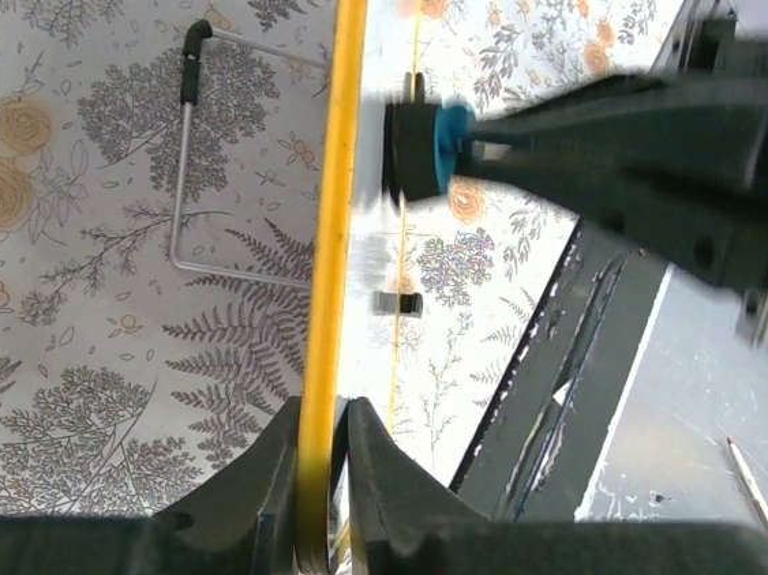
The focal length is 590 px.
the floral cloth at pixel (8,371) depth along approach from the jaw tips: 88 millimetres
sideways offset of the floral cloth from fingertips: Left 157 millimetres
